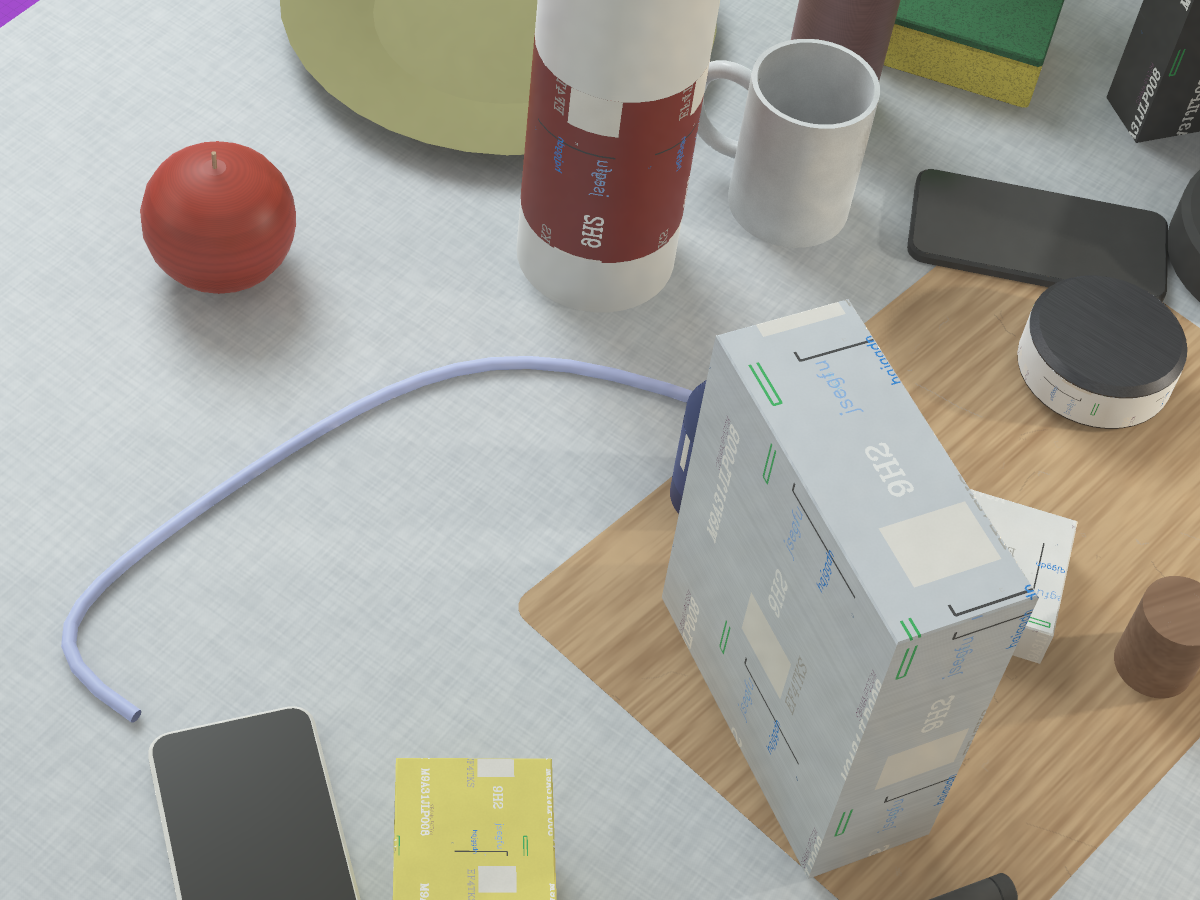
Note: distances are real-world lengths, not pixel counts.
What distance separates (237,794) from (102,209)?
0.374m

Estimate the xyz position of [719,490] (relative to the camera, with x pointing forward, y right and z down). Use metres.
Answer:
(0.918, 0.052, 0.018)

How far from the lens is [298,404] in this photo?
1.084m

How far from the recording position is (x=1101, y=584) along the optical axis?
1.061m

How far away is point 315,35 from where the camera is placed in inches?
48.50

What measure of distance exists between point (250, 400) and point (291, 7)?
11.16 inches

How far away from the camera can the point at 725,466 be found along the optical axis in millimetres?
904

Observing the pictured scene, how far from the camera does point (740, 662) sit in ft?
3.124

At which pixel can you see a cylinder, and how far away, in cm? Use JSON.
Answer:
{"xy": [1162, 639], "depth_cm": 98.8}

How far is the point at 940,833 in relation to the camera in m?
0.967

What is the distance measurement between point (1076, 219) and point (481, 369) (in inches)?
14.22

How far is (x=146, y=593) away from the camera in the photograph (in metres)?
1.007

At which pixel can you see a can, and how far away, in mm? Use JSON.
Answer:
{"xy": [1101, 352], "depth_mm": 1109}

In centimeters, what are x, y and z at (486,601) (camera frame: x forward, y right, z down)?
(102.2, -5.5, 7.4)

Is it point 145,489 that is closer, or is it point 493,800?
point 493,800

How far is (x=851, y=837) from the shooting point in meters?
0.928

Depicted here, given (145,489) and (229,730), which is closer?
(229,730)

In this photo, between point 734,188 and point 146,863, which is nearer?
point 146,863

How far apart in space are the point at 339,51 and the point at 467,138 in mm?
103
